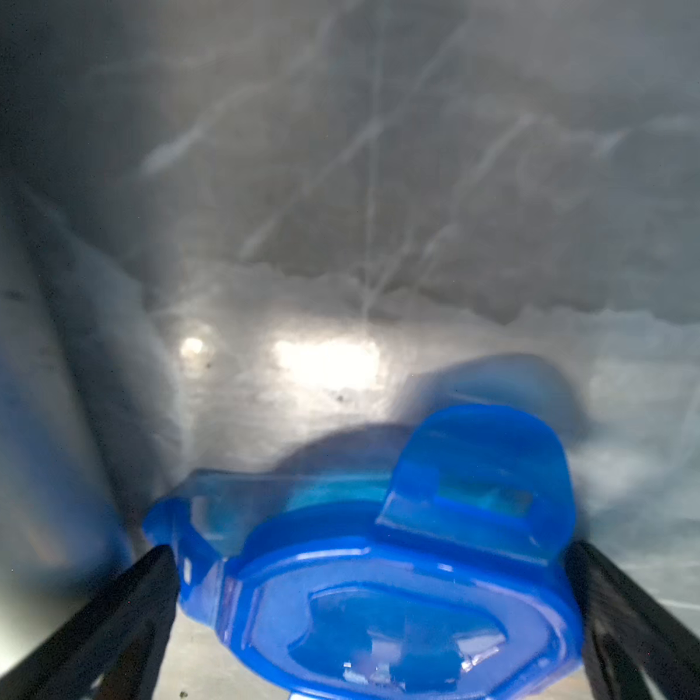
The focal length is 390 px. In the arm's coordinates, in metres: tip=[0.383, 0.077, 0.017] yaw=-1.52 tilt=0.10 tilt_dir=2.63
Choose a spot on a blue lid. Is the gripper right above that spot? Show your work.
Blue lid: pixel (412, 596)
Spot straight below the gripper: (374, 565)
Gap right in the image ≈ 0.009 m
Gap up in the image ≈ 0.002 m
Image right, in the arm's axes = (cos(yaw), sin(yaw)) = (cos(-1.52), sin(-1.52)) = (0.051, -0.999)
Image up, in the arm's axes = (-sin(yaw), cos(yaw)) = (0.999, 0.051)
Move = gap right · image right + gap up · image up = 0.009 · (0.051, -0.999) + 0.002 · (0.999, 0.051) = (0.002, -0.009) m
Goal = tip + move = (0.383, 0.077) + (0.002, -0.009) = (0.385, 0.068) m
Distance to move = √(0.002² + (-0.009)²) = 0.009 m
Lined up (within 0.02 m)? 0.009 < 0.02, so yes
